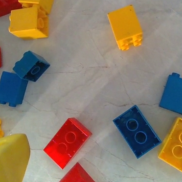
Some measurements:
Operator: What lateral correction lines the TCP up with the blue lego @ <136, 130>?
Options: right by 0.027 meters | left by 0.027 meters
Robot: right by 0.027 meters
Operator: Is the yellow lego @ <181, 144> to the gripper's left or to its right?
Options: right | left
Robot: right
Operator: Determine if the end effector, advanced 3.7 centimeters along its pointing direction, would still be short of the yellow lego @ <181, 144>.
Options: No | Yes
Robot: Yes
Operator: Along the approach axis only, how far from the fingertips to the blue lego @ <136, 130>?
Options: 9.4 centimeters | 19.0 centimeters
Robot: 9.4 centimeters
